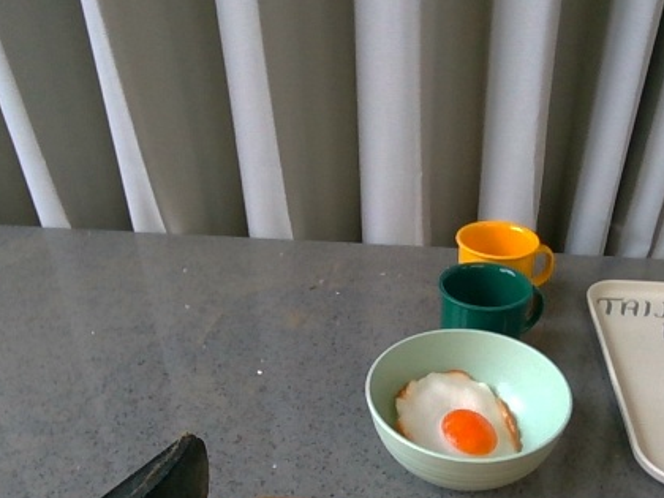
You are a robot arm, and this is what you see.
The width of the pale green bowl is 12.3 cm.
